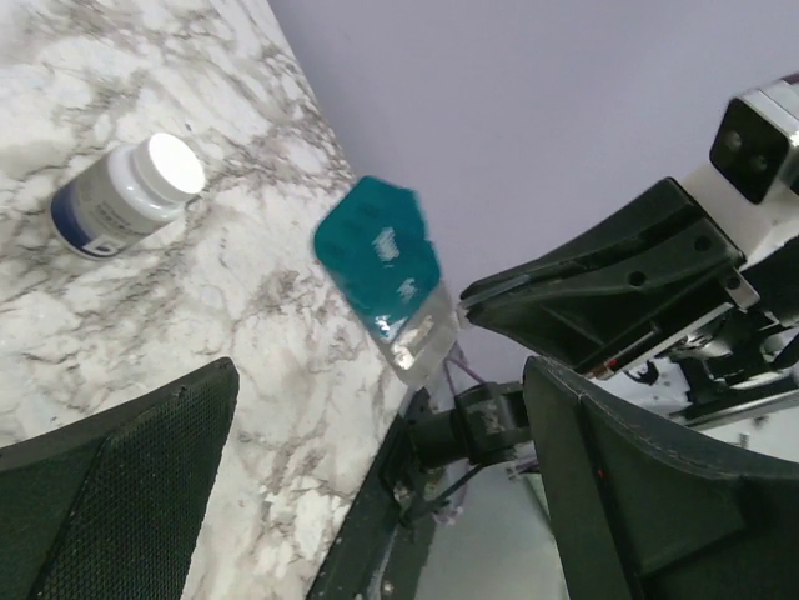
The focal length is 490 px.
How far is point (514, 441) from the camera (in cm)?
51.5
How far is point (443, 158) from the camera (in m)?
0.77
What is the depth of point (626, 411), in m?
0.10
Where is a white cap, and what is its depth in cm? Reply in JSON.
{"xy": [167, 165], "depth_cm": 27.3}
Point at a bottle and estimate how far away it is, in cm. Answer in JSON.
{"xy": [140, 186], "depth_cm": 27.1}
